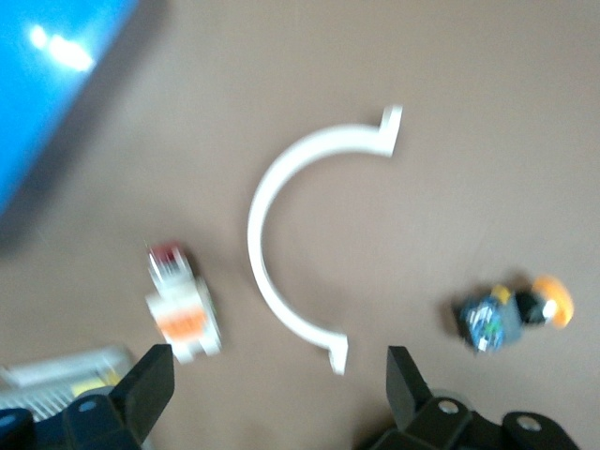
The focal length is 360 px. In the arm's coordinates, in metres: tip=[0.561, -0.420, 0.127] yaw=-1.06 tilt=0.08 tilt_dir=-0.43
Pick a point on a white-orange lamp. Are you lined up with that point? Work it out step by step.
White-orange lamp: at (179, 304)
Where the gripper would land: (280, 308)
Offset right in the image ≈ -0.070 m
Offset up in the image ≈ 0.007 m
Image right, in the arm's axes = (cos(yaw), sin(yaw)) = (cos(-1.06), sin(-1.06)) = (0.489, -0.872)
Image up, in the arm's axes = (-sin(yaw), cos(yaw)) = (0.872, 0.489)
Move = offset right × image right + offset up × image up = -0.070 × (0.489, -0.872) + 0.007 × (0.872, 0.489) = (-0.028, 0.064) m
Target = tip + move = (0.561, -0.420) + (-0.028, 0.064) = (0.533, -0.356) m
Distance to move = √((-0.028)² + 0.064²) = 0.070 m
Lined up (within 0.02 m)? 0.070 ≥ 0.02, so no
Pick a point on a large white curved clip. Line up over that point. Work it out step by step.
Large white curved clip: at (256, 235)
Where the gripper would land: (280, 308)
Offset right in the image ≈ -0.017 m
Offset up in the image ≈ 0.054 m
Image right, in the arm's axes = (cos(yaw), sin(yaw)) = (cos(-1.06), sin(-1.06)) = (0.489, -0.872)
Image up, in the arm's axes = (-sin(yaw), cos(yaw)) = (0.872, 0.489)
Move = offset right × image right + offset up × image up = -0.017 × (0.489, -0.872) + 0.054 × (0.872, 0.489) = (0.039, 0.041) m
Target = tip + move = (0.561, -0.420) + (0.039, 0.041) = (0.600, -0.379) m
Distance to move = √(0.039² + 0.041²) = 0.057 m
Lined up to begin with (within 0.02 m)? 0.057 ≥ 0.02, so no
